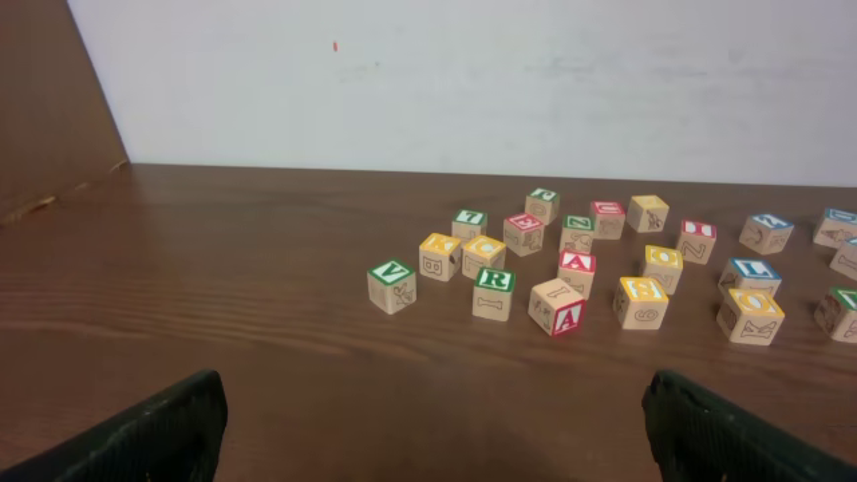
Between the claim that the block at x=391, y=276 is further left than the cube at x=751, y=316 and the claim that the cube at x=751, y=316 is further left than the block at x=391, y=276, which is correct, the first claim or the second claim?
the first claim

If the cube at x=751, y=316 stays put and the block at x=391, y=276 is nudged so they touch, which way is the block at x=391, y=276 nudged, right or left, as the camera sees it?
right

